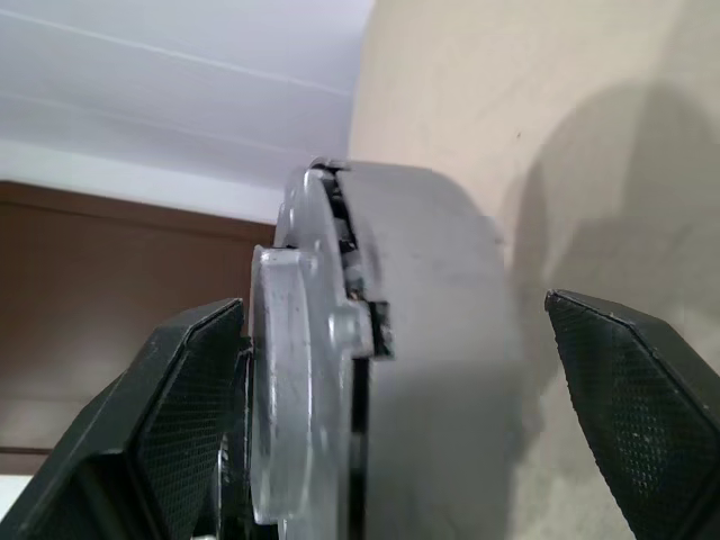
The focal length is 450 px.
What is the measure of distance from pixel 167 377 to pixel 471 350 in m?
0.05

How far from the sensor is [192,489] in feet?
0.24

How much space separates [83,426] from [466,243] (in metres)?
0.07

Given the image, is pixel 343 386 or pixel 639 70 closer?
pixel 343 386

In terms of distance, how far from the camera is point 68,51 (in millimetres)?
891

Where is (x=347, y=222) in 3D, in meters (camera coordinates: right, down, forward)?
(-0.001, -0.009, 0.085)

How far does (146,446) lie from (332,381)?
0.03m

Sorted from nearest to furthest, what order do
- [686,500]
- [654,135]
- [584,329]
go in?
[686,500] → [584,329] → [654,135]

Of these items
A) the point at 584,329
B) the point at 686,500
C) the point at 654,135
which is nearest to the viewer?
the point at 686,500

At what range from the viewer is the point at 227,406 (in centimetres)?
8.7

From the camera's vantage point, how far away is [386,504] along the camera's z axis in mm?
71

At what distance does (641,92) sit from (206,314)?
0.15 m

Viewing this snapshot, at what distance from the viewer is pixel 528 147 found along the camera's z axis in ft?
0.67

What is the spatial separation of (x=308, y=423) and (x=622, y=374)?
5.7 cm

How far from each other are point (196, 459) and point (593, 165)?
0.16 meters

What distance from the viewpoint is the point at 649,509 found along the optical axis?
0.227 ft

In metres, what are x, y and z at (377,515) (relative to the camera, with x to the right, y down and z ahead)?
(0.004, 0.040, 0.071)

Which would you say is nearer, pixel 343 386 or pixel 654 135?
pixel 343 386

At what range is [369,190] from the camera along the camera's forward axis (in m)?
0.09

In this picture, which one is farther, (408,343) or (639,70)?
(639,70)

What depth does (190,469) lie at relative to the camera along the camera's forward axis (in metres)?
0.07

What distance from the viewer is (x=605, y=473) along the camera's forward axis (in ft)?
0.27

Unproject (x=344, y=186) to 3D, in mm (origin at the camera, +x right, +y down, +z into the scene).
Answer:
(-2, -17, 90)
